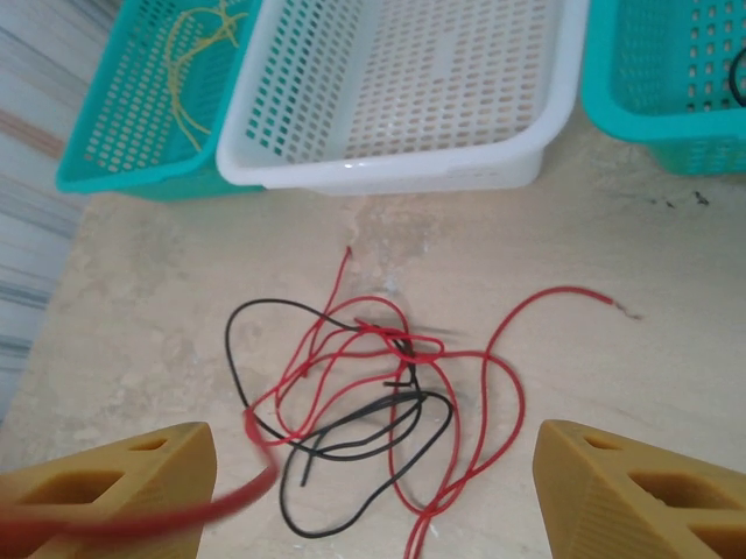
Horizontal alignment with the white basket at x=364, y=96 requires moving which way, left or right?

left

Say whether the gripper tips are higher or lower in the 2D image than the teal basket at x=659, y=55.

lower

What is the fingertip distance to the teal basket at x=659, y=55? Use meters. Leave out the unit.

0.331

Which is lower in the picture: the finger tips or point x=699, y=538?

point x=699, y=538

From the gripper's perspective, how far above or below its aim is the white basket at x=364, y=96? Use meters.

0.029 up

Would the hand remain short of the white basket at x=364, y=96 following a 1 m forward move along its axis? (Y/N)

N

